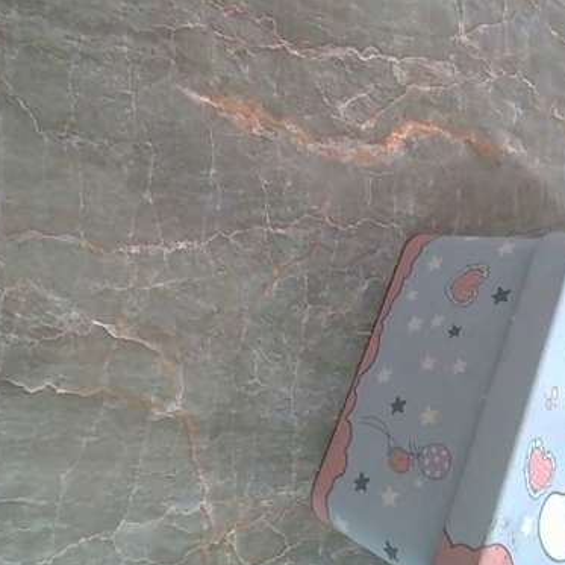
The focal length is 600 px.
Camera view: the cartoon-printed tin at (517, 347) left or right of the gripper? -> With the gripper as reference, the cartoon-printed tin sits to the right.
Tell me the along-axis distance from the gripper's tips to the cartoon-printed tin. Answer in cm. -> Projected onto the approach axis, the distance from the fingertips to the cartoon-printed tin comes to 8.8 centimeters.
